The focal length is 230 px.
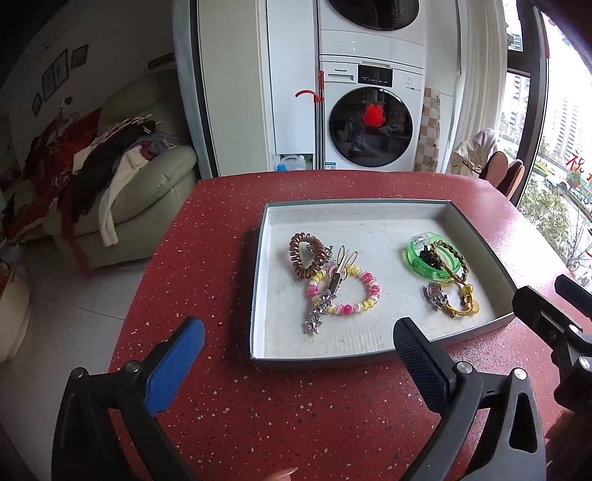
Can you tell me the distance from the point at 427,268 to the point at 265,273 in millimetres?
183

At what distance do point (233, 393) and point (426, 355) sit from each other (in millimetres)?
158

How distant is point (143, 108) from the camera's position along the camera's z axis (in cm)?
95.6

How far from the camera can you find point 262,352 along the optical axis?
0.18 metres

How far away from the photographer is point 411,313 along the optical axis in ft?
0.67

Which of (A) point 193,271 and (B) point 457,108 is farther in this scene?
(B) point 457,108

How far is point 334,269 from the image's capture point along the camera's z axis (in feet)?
0.80

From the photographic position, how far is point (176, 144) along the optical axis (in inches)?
38.81

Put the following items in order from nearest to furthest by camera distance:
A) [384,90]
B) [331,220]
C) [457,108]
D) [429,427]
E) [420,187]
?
[429,427], [331,220], [420,187], [384,90], [457,108]

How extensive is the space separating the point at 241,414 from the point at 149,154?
3.577 feet

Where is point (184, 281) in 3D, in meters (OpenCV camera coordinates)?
(-0.142, 0.036, 0.257)

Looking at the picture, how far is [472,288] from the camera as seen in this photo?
207 mm

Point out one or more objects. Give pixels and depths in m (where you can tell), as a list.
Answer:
- brown coil hair tie (305, 255)
- red tabletop (229, 222): 0.340 m
- pink-and-yellow bead bracelet (362, 296)
- star clip (320, 309): 0.208 m

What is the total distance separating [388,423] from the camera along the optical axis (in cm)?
13.4

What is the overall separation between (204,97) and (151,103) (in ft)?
1.83

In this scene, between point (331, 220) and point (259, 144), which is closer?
point (331, 220)

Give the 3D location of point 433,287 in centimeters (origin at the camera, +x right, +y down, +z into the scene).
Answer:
(14.8, 3.8, 21.8)

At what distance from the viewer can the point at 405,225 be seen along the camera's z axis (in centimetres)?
31.2
